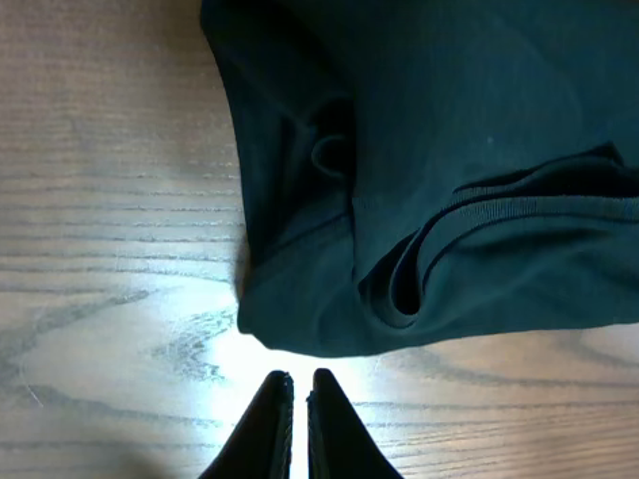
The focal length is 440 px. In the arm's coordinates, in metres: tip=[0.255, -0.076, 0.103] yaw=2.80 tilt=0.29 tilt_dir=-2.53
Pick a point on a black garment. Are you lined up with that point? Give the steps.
Black garment: at (475, 127)
Spot straight below the gripper: (254, 273)
Offset right in the image ≈ 0.083 m
Offset up in the image ≈ 0.057 m
Image right, in the arm's axes = (cos(yaw), sin(yaw)) = (cos(2.80), sin(2.80)) = (-0.942, 0.335)
Image up, in the arm's axes = (-sin(yaw), cos(yaw)) = (-0.335, -0.942)
Move = offset right × image right + offset up × image up = 0.083 × (-0.942, 0.335) + 0.057 × (-0.335, -0.942) = (-0.097, -0.026) m
New position = tip + move = (0.255, -0.076) + (-0.097, -0.026) = (0.158, -0.102) m
Distance to move = √((-0.097)² + (-0.026)²) = 0.100 m
Lined up (within 0.02 m)? 0.100 ≥ 0.02, so no
